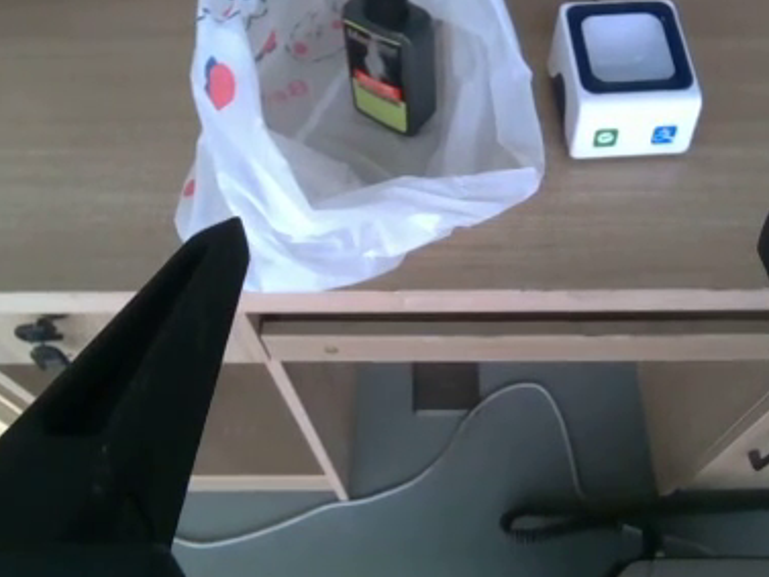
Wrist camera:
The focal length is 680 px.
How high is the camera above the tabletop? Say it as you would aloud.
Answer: Forty centimetres
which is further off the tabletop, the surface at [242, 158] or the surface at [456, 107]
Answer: The surface at [242, 158]
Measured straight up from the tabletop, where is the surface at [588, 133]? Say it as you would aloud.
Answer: Three centimetres
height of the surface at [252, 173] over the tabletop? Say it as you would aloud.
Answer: Eleven centimetres
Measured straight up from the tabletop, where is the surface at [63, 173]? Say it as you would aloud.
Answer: Zero centimetres
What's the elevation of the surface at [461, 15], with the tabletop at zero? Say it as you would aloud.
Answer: Seven centimetres
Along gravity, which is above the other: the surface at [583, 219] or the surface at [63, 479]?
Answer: The surface at [63, 479]
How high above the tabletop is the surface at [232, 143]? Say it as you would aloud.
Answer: Twelve centimetres
